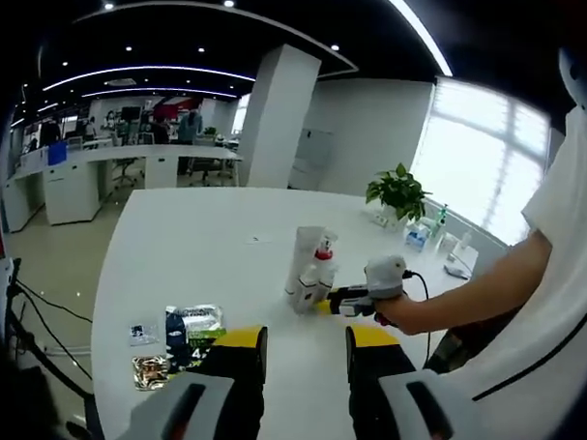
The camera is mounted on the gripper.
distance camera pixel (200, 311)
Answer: 34.5 centimeters.
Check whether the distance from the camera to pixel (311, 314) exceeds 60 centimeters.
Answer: No.
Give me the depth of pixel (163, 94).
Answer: 441.3 centimeters.
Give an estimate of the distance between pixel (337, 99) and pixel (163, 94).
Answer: 521.1 centimeters.
